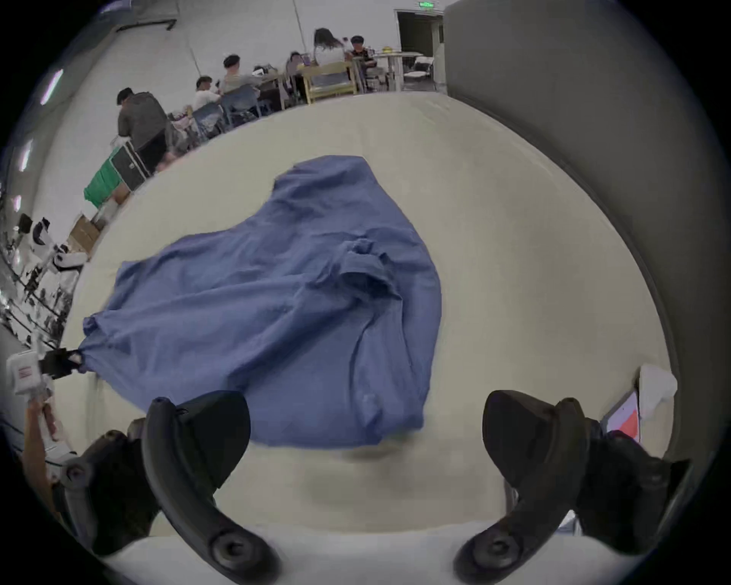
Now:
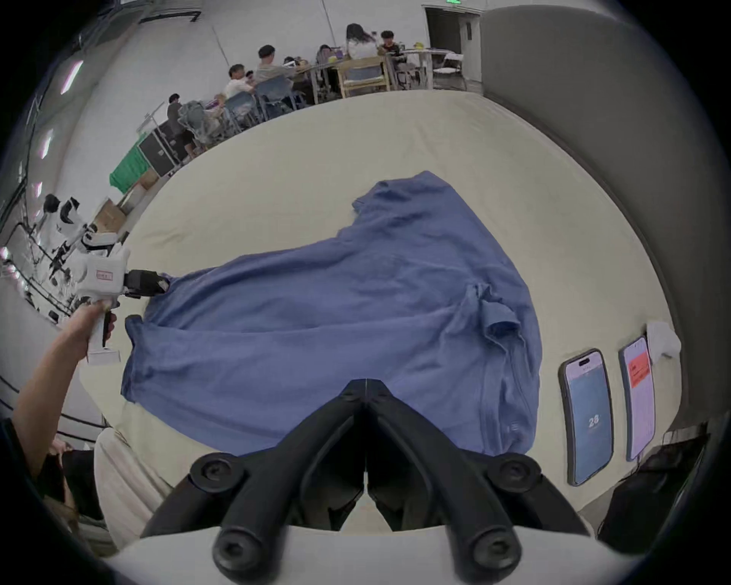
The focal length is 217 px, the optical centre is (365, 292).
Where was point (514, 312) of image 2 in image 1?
moved
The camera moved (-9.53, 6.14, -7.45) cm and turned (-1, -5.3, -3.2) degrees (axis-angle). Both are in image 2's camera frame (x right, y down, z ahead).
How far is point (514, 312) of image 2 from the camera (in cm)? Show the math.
In image 1: it moved, so can't triangulate
Depth ≈ 20.4 cm
